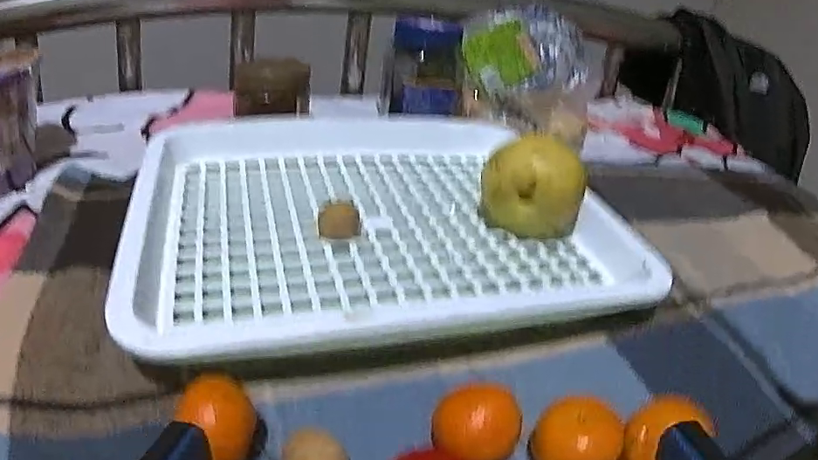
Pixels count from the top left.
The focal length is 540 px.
How wide should I open the fingers to get around the pear? Round it. -> 3 inches or so.
Compare the depth of the white tray and the small brown fruit. Which is farther? -> The small brown fruit is deeper.
